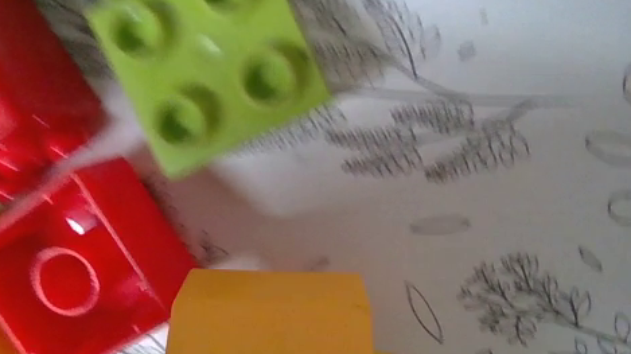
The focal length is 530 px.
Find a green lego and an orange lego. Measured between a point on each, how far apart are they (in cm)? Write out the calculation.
Green lego: at (211, 55), depth ≈ 8.5 cm
Orange lego: at (269, 351), depth ≈ 7.4 cm
Difference across the image ≈ 4.5 cm
Depth difference = 8.5 - 7.4 = 1.1 cm
Total distance = √(difference across the image² + depth difference²) = √(4.5² + 1.1²) = 4.6 cm
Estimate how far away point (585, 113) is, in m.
0.10
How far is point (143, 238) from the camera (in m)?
0.10
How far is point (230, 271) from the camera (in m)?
0.09
